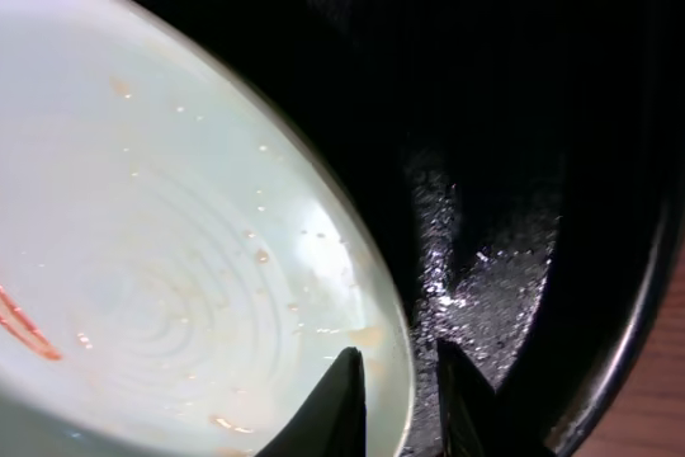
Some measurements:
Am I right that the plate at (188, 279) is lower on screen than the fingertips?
no

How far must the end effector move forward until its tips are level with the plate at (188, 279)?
around 3.4 centimetres

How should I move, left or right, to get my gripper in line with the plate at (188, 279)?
left

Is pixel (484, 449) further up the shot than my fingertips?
no

